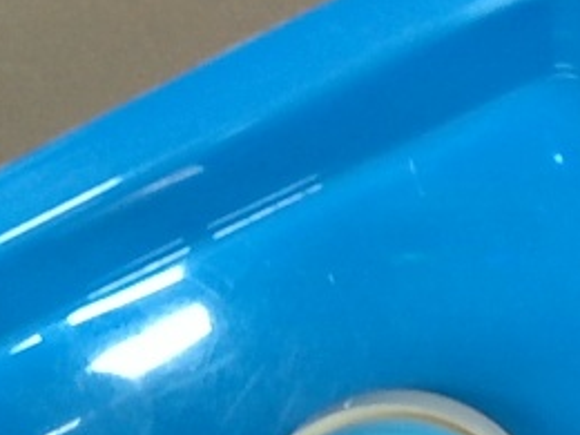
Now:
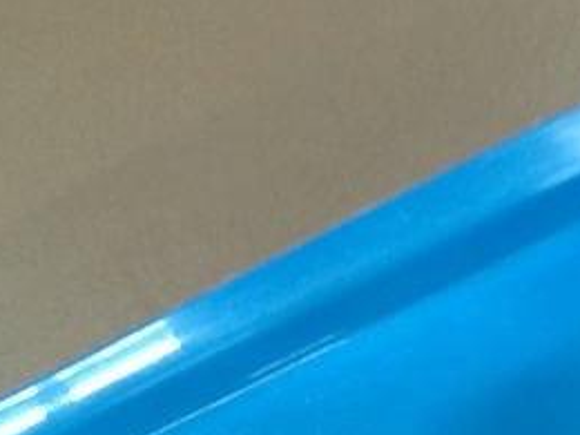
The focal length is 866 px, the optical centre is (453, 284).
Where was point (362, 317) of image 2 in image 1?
[253, 197]
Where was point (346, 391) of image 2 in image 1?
[238, 293]
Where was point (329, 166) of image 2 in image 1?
[223, 11]
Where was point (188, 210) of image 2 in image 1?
[52, 65]
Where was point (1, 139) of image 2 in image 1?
out of view
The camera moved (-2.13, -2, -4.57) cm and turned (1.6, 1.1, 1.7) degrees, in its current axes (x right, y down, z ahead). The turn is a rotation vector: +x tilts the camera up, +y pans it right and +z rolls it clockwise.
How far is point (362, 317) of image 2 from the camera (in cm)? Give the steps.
Same point in image 1: (253, 197)
Lens distortion: small
With the camera's turn undone = (253, 197) rotated by (-1.6, -1.1, -1.7) degrees = (234, 227)
Disparity in x = 234 - 362 = -128 px
Pixels from centre = 234 - 453 = -219 px
Depth = (focal length · move right - pixels from centre · move ahead) / disparity = (866 · (-2.13) - (-219) · (-4.57)) / (-128) = (-1844.58 - 1000.83) / (-128) = -2845.41 / (-128) = 22.2 cm
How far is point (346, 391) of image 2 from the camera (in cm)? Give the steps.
Same point in image 1: (238, 293)
Lens distortion: small
With the camera's turn undone = (238, 293) rotated by (-1.6, -1.1, -1.7) degrees = (221, 324)
Disparity in x = 221 - 346 = -125 px
Pixels from centre = 221 - 453 = -232 px
Depth = (focal length · move right - pixels from centre · move ahead) / disparity = (866 · (-2.13) - (-232) · (-4.57)) / (-125) = (-1844.58 - 1060.24) / (-125) = -2904.82 / (-125) = 23.2 cm
